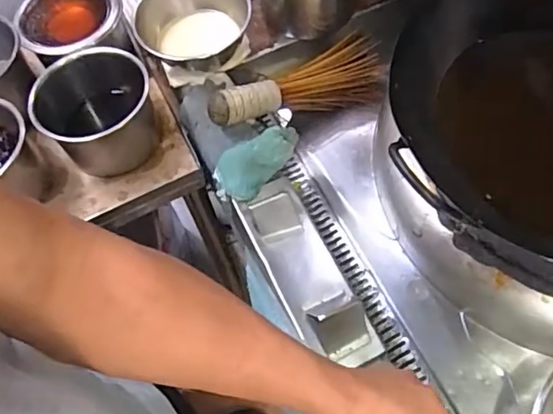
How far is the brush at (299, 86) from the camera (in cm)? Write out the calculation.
Opposite edges: (215, 124), (380, 57)
Physical size across the line of sight ≈ 26.5 cm
Size in the image = √((380 - 215)² + (124 - 57)²) = 178 px
Focal length ≈ 540 px
Depth = focal length × physical size / size in the image = 540 × 26.5 / 178 = 80.4 cm
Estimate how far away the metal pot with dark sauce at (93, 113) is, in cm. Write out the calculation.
Opposite edges: (28, 111), (156, 112)
Physical size across the line of sight ≈ 18.2 cm
Size in the image = √((156 - 28)² + (112 - 111)²) = 128 px
Depth = focal length × physical size / size in the image = 540 × 18.2 / 128 = 76.8 cm
